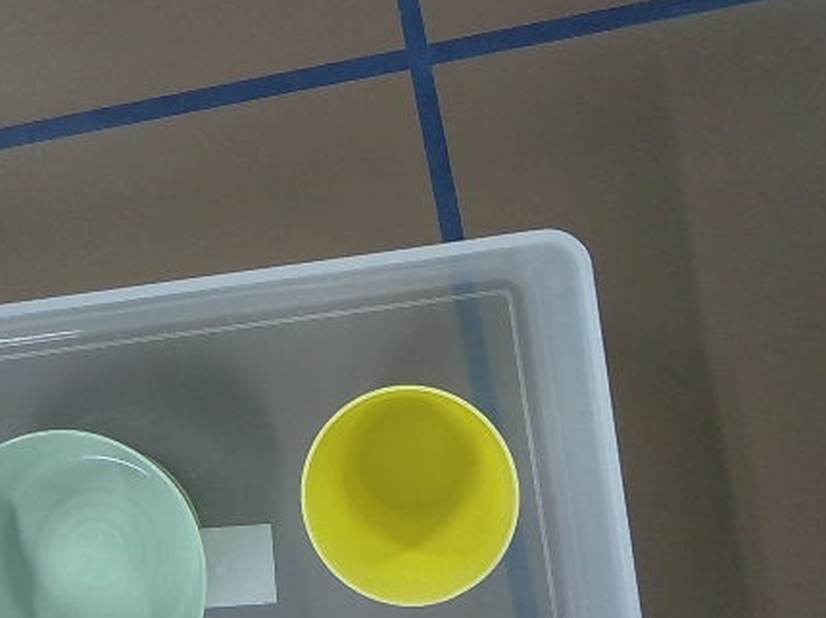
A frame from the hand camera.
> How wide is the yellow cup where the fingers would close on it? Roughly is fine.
77 mm.
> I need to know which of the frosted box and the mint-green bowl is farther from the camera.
The mint-green bowl.
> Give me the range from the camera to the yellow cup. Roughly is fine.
387 mm.
